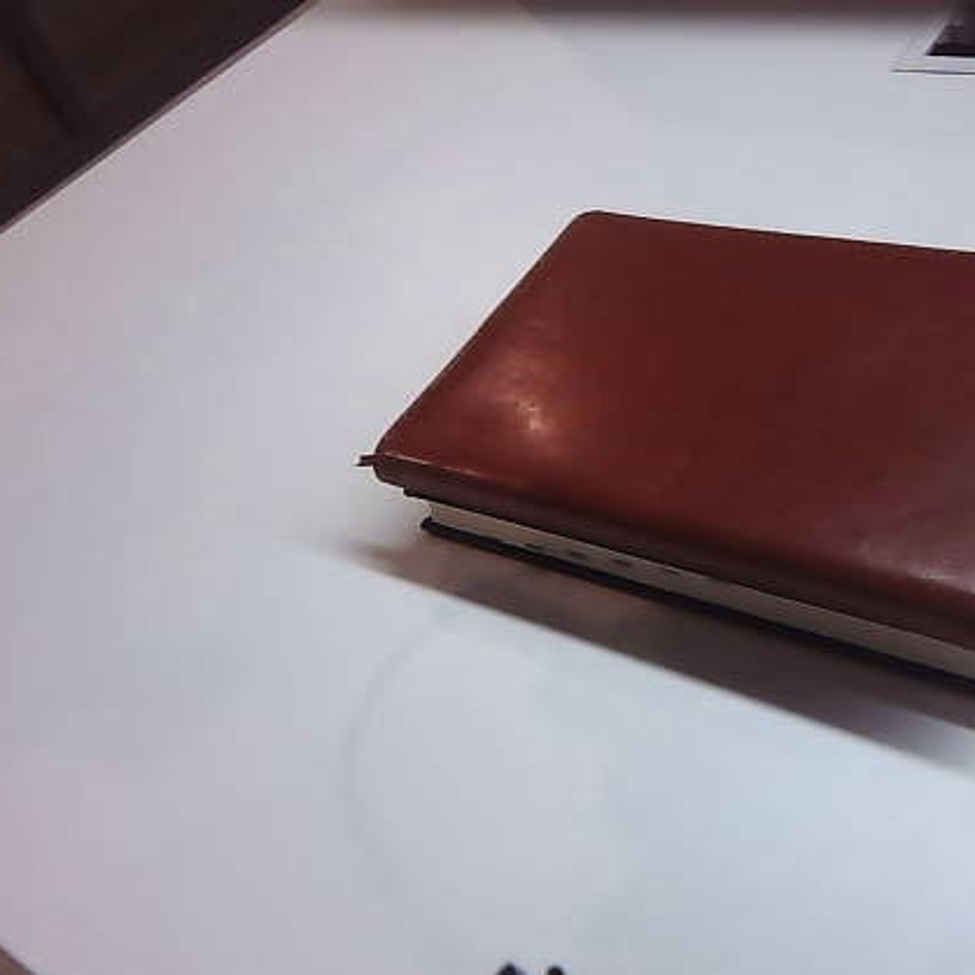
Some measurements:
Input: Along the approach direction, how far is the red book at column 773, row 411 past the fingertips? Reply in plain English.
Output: Along the gripper's pointing direction, the red book at column 773, row 411 lies ahead of the fingertips by 25 cm.
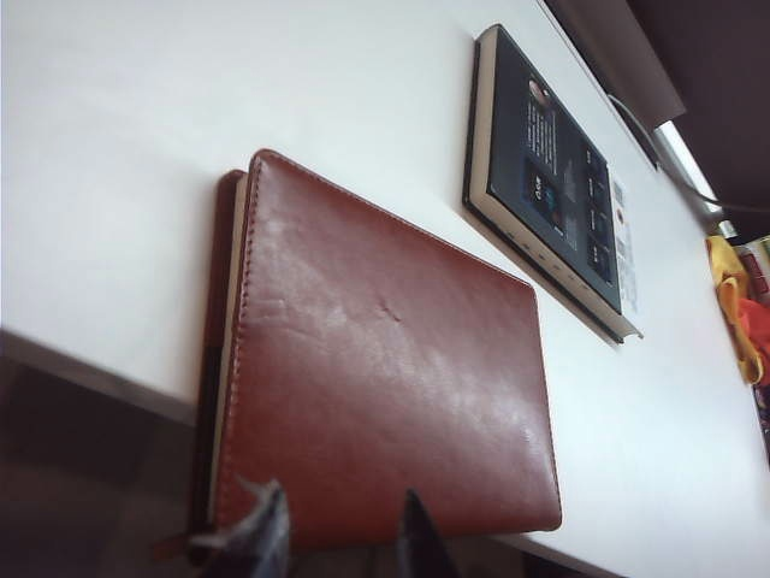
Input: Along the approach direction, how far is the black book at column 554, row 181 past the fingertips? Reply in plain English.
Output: Along the gripper's pointing direction, the black book at column 554, row 181 lies ahead of the fingertips by 36 cm.
